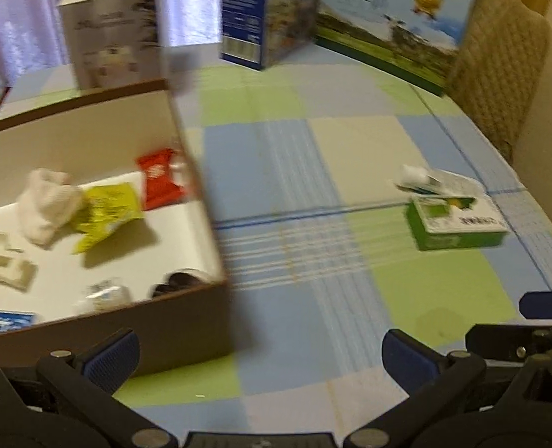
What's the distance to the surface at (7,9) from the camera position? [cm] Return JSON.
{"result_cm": 99.3}
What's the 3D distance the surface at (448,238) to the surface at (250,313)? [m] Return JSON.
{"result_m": 0.212}
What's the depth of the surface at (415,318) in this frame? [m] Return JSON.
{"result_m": 0.313}
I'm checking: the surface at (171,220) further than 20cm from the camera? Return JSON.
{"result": true}
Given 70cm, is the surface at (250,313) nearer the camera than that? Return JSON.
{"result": true}
